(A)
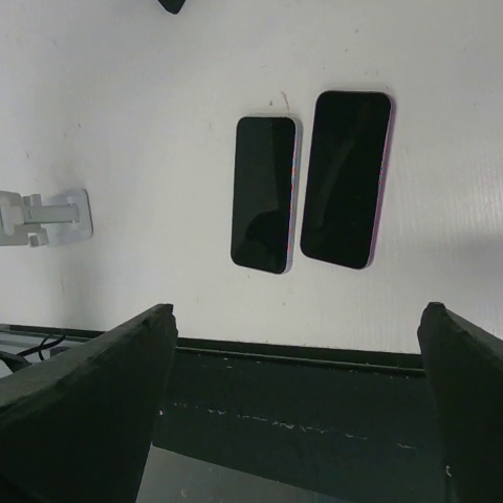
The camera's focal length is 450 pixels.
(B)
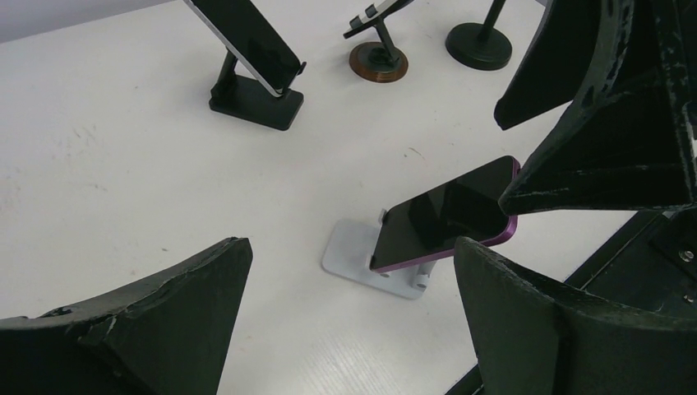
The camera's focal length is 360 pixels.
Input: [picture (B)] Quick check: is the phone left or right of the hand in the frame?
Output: right
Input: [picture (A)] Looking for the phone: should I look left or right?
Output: right
